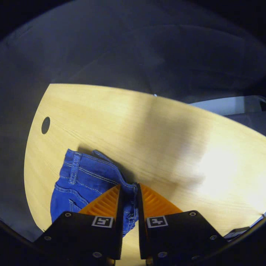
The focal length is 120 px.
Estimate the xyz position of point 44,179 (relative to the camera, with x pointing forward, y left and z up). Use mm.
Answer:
(234, 239, -143)

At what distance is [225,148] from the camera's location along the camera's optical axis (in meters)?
0.117

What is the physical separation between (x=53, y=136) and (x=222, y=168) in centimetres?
34.0

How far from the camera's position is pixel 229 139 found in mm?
117

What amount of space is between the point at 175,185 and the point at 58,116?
29.7cm

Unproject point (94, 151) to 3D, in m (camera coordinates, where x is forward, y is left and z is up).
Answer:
(0.181, 0.062, -0.033)

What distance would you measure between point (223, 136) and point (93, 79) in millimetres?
559

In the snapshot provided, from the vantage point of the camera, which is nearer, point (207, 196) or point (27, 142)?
point (207, 196)

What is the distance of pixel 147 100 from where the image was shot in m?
0.172

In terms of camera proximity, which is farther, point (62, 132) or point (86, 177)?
point (62, 132)

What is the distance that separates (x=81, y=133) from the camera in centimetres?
20.6

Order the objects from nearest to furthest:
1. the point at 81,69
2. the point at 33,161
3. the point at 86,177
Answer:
the point at 86,177 → the point at 33,161 → the point at 81,69

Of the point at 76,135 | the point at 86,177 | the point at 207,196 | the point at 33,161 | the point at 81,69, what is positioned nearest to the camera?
the point at 207,196

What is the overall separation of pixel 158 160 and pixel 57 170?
0.223 meters

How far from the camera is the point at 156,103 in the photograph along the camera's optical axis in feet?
0.544

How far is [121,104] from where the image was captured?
18.7 centimetres

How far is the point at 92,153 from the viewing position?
0.596 feet

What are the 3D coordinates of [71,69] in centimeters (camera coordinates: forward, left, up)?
(37.1, 24.6, 30.1)

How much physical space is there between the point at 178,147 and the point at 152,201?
8.1 centimetres

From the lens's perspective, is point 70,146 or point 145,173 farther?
point 70,146

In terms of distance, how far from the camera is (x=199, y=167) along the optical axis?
0.126 metres

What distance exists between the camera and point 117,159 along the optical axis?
0.168m
